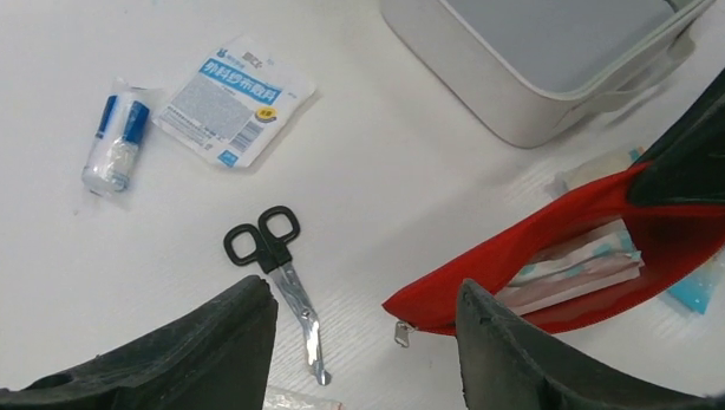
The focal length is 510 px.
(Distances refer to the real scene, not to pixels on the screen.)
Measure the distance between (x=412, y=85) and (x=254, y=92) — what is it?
14.3 centimetres

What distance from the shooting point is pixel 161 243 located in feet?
1.371

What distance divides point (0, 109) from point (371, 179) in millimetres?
330

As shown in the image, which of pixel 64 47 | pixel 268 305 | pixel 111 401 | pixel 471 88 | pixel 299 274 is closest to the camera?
pixel 111 401

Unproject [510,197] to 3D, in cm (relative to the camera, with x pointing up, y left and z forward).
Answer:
(0.6, -12.9, 44.1)

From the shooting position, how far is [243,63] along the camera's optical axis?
1.499 feet

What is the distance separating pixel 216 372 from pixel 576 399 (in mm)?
65

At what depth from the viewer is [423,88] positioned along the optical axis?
47.8 cm

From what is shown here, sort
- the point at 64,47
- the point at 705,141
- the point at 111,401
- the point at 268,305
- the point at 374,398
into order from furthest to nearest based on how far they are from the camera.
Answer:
1. the point at 64,47
2. the point at 374,398
3. the point at 705,141
4. the point at 268,305
5. the point at 111,401

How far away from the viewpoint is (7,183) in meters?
0.433

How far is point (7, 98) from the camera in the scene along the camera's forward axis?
461 mm

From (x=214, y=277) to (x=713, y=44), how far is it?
530 millimetres

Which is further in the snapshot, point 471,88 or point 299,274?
point 471,88

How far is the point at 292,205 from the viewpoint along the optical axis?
1.420 ft

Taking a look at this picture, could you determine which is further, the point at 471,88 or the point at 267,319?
the point at 471,88

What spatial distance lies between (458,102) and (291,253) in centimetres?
20.6

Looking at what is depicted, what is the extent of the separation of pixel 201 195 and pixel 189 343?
1.174 feet

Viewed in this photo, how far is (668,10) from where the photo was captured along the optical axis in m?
0.513

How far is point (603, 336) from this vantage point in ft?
1.313

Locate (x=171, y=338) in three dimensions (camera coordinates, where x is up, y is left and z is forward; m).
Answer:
(-0.025, 0.036, 0.096)

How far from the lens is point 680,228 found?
0.260 metres

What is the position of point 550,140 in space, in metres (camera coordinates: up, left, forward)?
(0.059, -0.171, 0.462)

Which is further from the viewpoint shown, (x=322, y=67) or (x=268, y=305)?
(x=322, y=67)
